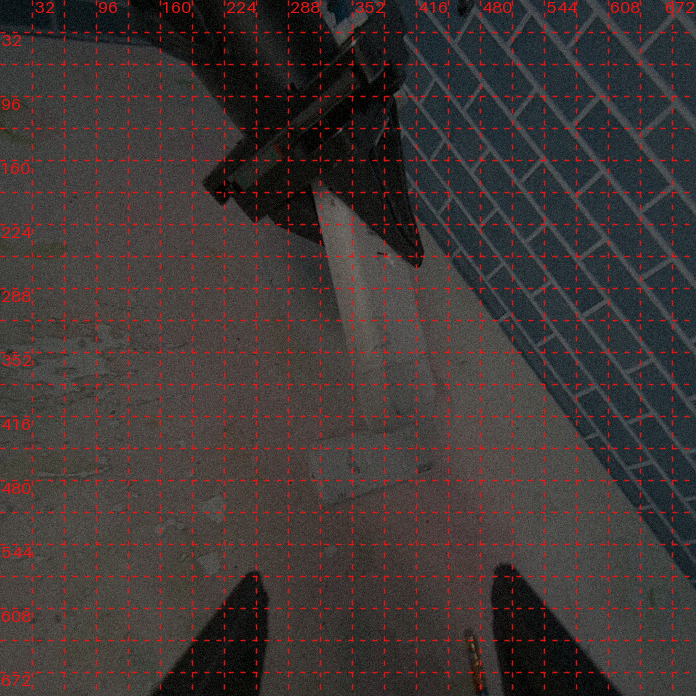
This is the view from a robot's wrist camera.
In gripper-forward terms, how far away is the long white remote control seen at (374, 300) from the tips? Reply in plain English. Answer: Depth-wise, along the approach, the long white remote control seen at (374, 300) lies in front of the fingers by 121 mm.
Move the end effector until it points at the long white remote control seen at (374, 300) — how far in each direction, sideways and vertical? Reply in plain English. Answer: For a straight-on approach to the long white remote control seen at (374, 300), shift the end effector 2 mm to the right and 27 mm up.
